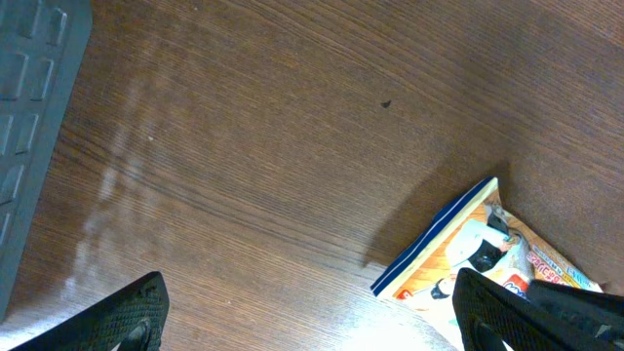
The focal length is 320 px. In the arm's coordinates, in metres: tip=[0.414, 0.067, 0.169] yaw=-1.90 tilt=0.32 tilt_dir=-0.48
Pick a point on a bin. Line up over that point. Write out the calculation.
Bin: pixel (28, 88)
Where the gripper would land: (301, 185)
Error right in the picture ≈ -0.166 m
Error up in the picture ≈ 0.070 m
Picture right, in the arm's axes = (cos(yaw), sin(yaw)) = (cos(-1.90), sin(-1.90)) = (-0.323, -0.946)
Picture up, in the arm's axes = (-sin(yaw), cos(yaw)) = (0.946, -0.323)
Move = error right × picture right + error up × picture up = -0.166 × (-0.323, -0.946) + 0.070 × (0.946, -0.323) = (0.120, 0.134) m
Target = tip + move = (0.414, 0.067) + (0.120, 0.134) = (0.534, 0.201) m
Length of the move = √(0.120² + 0.134²) = 0.180 m
Lined up to begin with (within 0.02 m)? 0.180 ≥ 0.02, so no
